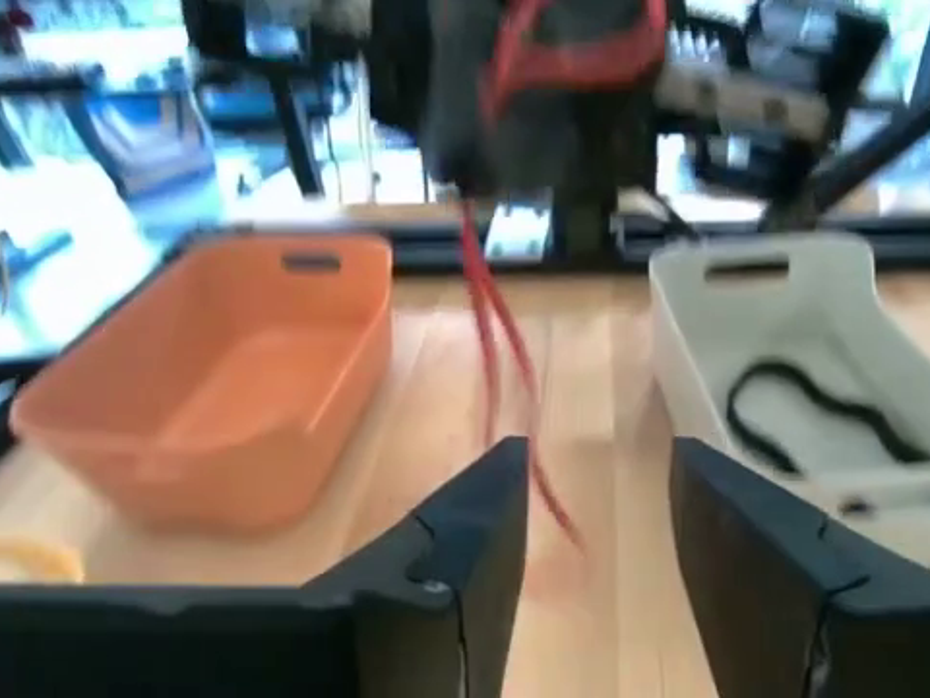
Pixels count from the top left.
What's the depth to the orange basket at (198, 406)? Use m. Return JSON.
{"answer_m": 0.414}
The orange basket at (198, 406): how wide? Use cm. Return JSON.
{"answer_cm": 21.3}
